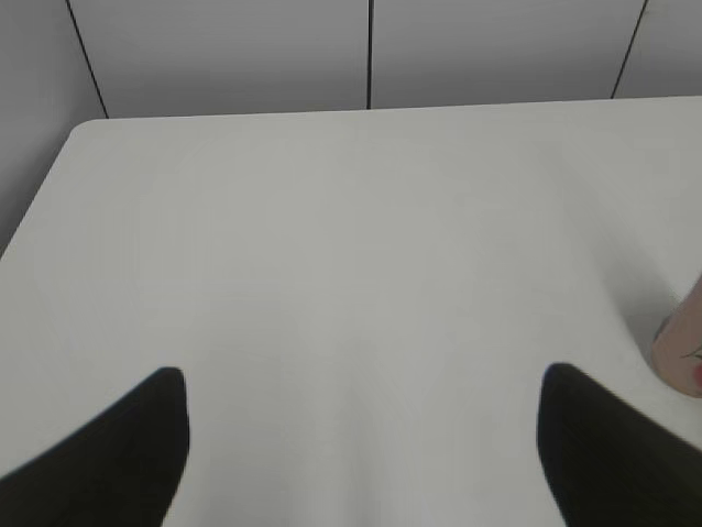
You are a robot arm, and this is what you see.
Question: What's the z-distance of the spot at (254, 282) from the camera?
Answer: approximately 49.1 cm

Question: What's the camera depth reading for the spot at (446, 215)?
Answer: approximately 56.2 cm

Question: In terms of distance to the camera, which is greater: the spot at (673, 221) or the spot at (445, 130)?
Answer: the spot at (445, 130)

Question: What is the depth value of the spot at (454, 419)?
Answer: approximately 39.4 cm

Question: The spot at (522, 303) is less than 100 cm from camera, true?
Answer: yes

